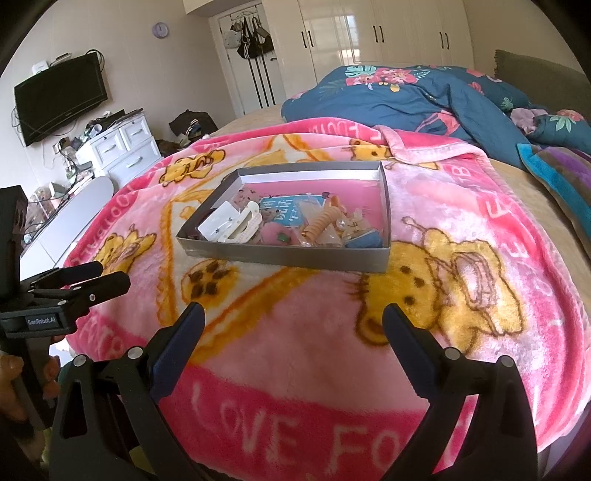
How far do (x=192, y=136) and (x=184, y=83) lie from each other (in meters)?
0.905

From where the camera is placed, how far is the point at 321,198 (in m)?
0.378

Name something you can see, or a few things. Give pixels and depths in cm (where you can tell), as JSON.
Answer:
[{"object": "orange coil tie", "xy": [320, 223]}, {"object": "white dresser", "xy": [121, 147], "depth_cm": 109.5}, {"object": "wall TV", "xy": [61, 98]}]

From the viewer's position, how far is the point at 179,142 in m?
1.788

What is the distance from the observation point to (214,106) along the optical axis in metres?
2.536

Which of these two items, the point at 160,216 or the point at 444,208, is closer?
the point at 444,208

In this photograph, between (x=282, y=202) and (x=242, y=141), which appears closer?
(x=282, y=202)

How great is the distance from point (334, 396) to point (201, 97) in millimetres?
3125

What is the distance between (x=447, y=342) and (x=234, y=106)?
12.340 ft

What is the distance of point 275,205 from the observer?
1.268 feet

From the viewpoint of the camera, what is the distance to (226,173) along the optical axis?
553 millimetres

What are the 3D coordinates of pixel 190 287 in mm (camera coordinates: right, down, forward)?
(-141, 60, 283)

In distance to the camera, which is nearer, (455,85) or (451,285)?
(451,285)

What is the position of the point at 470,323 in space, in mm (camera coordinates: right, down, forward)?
(176, 80, 166)

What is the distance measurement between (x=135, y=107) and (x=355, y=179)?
2149mm

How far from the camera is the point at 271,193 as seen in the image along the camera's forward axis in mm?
427

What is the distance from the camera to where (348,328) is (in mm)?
204

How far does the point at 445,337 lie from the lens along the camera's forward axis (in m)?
0.164
